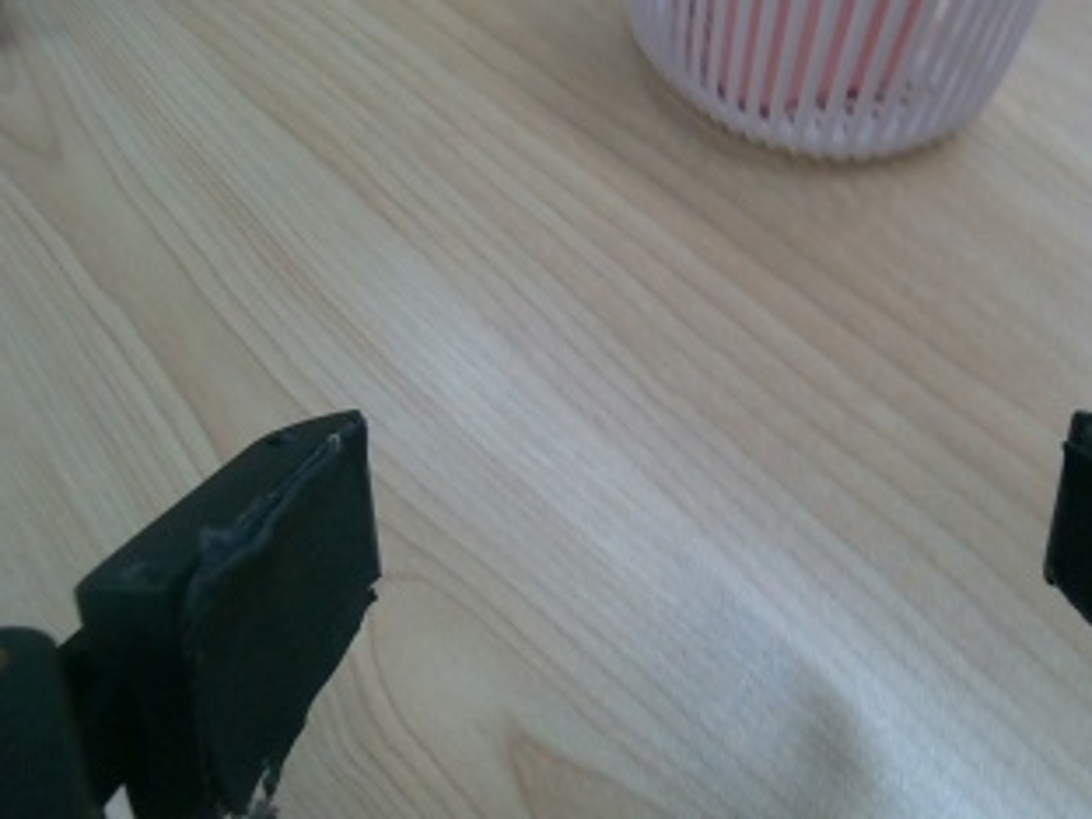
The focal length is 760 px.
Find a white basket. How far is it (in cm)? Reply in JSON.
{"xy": [775, 50], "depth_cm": 19.6}
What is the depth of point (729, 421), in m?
0.176
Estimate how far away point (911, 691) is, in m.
0.145
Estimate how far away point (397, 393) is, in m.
0.177
